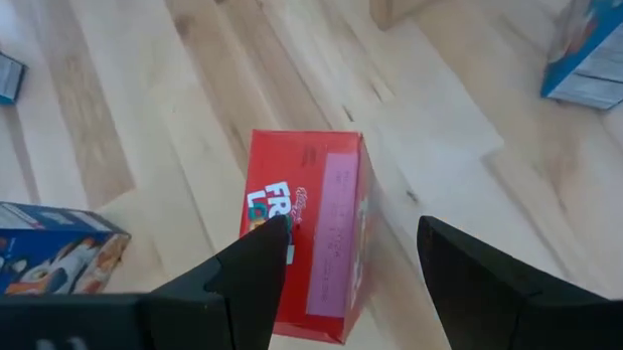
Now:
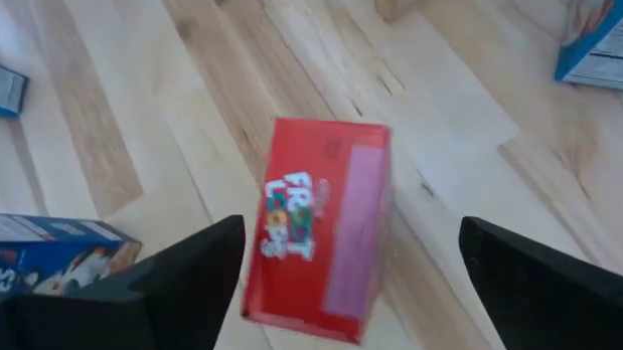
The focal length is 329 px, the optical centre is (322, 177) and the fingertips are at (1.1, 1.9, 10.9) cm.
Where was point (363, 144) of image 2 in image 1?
[338, 152]
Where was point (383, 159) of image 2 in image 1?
[358, 167]
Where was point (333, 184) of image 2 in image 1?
[310, 192]
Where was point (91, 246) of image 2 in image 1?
[80, 236]
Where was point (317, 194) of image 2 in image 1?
[295, 202]
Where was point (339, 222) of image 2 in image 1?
[317, 228]
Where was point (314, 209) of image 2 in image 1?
[293, 216]
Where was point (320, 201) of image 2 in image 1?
[299, 209]
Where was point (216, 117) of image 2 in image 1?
[209, 114]
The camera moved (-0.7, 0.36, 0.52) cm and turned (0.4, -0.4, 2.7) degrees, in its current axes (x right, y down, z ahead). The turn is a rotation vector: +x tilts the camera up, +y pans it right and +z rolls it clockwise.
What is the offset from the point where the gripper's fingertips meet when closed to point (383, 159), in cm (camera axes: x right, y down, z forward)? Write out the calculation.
In image 1: (358, 167)
Lens distortion: small
With the camera's turn undone = (358, 167) rotated by (-0.4, 0.4, -2.7) degrees = (360, 168)
Disparity in x = 360 − 383 = -23 px
Pixels from centre = 360 − 322 = 38 px
Depth = (focal length × move right − pixels from centre × move ahead) / disparity = (329 × (-0.7) − 38 × 0.52) / (-23) = (-230.3 − 19.76) / (-23) = -250.06 / (-23) = 10.9 cm
Right of the camera = (x − centre x) × depth / focal length = (383 − 322) × 10.9 / 329 = 2.0 cm
Down from the camera = (y − centre y) × depth / focal length = (159 − 177) × 10.9 / 329 = -0.6 cm
From the fingertips = (right, down, depth) − fingertips = (2.0, -0.6, 10.9) − (1.1, 1.9, 10.9) = (0.9, -2.5, 0.0) cm
Is that point where the fingertips would close? no
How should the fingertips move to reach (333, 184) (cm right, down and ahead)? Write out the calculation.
In image 1: (310, 192)
Lens distortion: small
With the camera's turn undone = (310, 192) rotated by (-0.4, 0.4, -2.7) degrees = (313, 195)
Disparity in x = 313 − 333 = -20 px
Pixels from centre = 313 − 322 = -9 px
Depth = (focal length × move right − pixels from centre × move ahead) / disparity = (329 × (-0.7) − (-9) × 0.52) / (-20) = (-230.3 − (-4.68)) / (-20) = -225.62 / (-20) = 11.3 cm
Right of the camera = (x − centre x) × depth / focal length = (333 − 322) × 11.3 / 329 = 0.4 cm
Down from the camera = (y − centre y) × depth / focal length = (184 − 177) × 11.3 / 329 = 0.2 cm
From the fingertips = (right, down, depth) − fingertips = (0.4, 0.2, 11.3) − (1.1, 1.9, 10.9) = (-0.7, -1.7, 0.4) cm
Is that point where the fingertips would close? maybe
